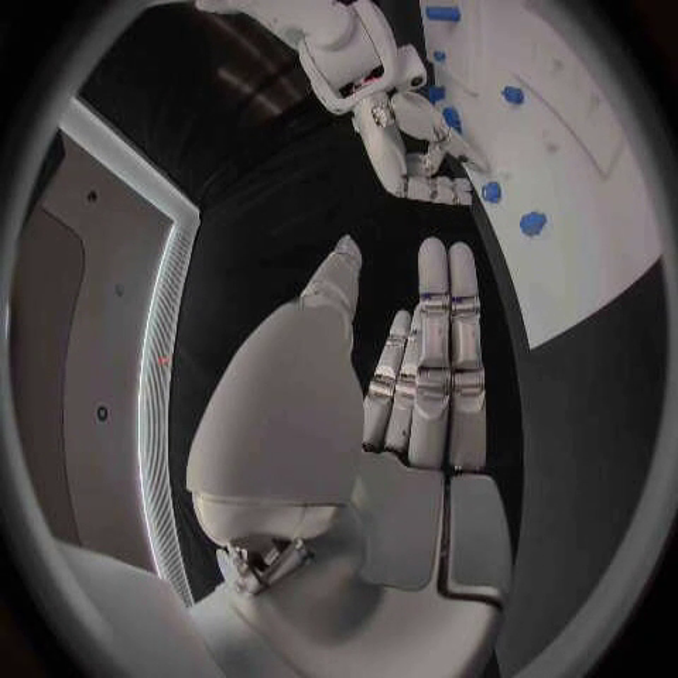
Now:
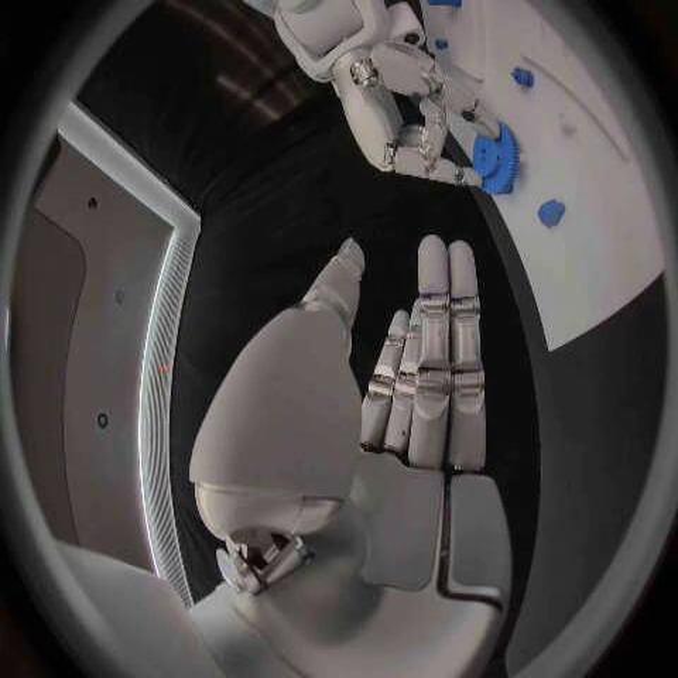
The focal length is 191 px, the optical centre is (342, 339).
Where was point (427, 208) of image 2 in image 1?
[423, 208]
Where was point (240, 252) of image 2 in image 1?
[240, 247]
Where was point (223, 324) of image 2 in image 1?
[223, 318]
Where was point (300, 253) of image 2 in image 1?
[298, 249]
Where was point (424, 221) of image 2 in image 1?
[419, 221]
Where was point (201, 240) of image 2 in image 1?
[200, 234]
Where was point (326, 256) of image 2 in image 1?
[324, 252]
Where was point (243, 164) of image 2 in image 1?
[243, 159]
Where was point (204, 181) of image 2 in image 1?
[203, 176]
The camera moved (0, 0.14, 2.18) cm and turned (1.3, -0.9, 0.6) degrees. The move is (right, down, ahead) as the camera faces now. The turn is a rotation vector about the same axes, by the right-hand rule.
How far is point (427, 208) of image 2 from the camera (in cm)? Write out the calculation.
In image 1: (423, 208)
Lens distortion: too large to triangulate
Estimated depth ≈ 63.0 cm
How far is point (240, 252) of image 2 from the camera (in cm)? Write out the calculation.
In image 1: (240, 247)
Lens distortion: too large to triangulate
Estimated depth ≈ 96.2 cm
